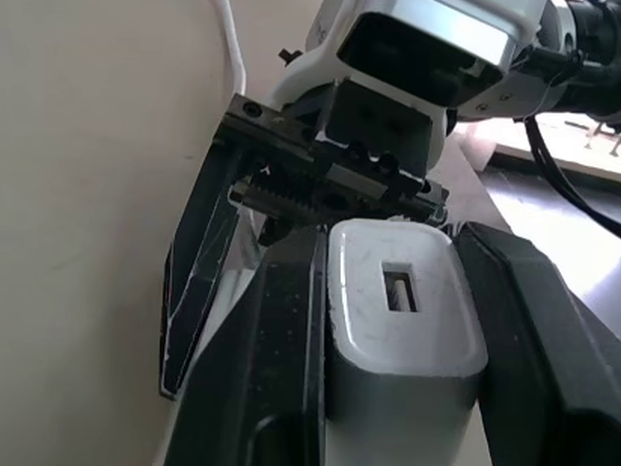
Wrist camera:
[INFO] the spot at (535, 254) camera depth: 0.08 m
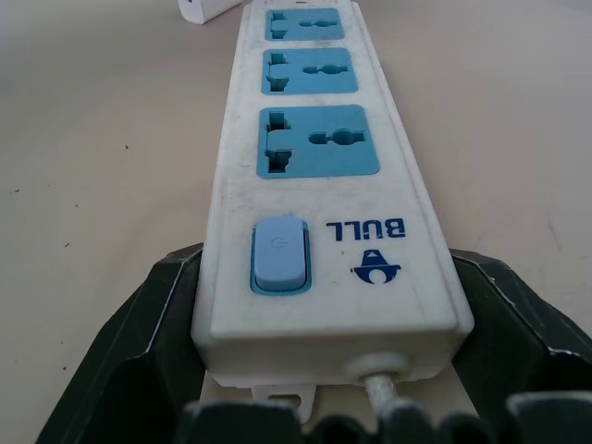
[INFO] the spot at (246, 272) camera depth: 0.08 m
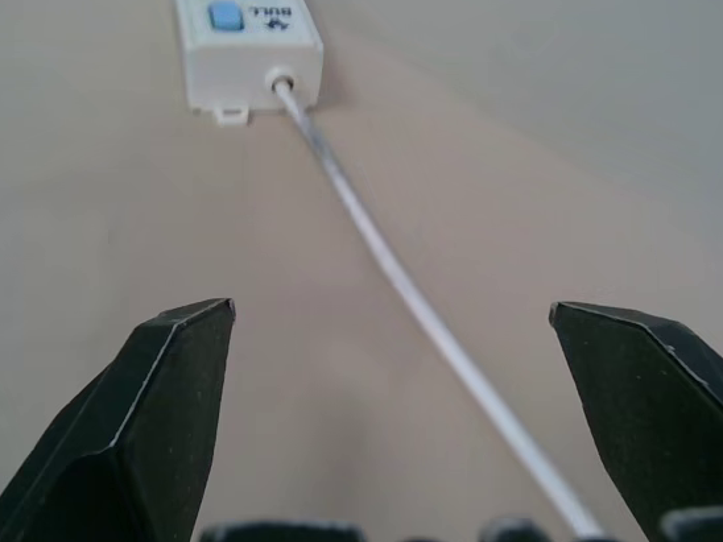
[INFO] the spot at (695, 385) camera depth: 0.07 m
